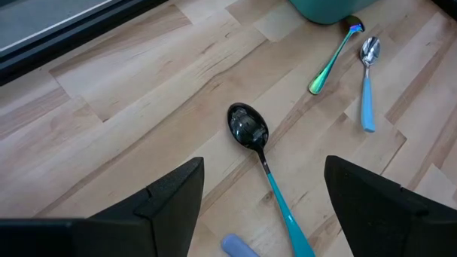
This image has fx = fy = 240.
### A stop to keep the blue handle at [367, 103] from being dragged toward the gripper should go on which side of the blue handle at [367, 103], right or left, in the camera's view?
left

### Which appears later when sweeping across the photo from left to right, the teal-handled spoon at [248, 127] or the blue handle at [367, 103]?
the blue handle

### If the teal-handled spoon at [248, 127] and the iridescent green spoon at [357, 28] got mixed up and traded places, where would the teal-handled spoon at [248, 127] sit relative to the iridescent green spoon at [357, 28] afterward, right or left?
right

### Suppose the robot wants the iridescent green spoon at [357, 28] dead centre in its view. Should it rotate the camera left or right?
right

